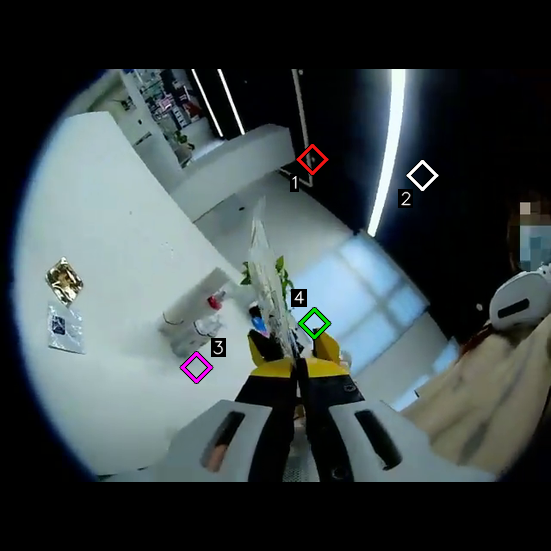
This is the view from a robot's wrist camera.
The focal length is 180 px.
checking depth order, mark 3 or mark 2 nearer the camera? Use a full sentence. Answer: Of the two, mark 3 and mark 2, the one nearest the camera is mark 3.
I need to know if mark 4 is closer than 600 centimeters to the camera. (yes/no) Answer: Yes.
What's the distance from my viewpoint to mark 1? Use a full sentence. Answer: Mark 1 sits 245 centimeters from the camera.
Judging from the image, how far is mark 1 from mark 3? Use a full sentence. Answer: Taking depth into account, mark 1 and mark 3 are 305 centimeters apart.
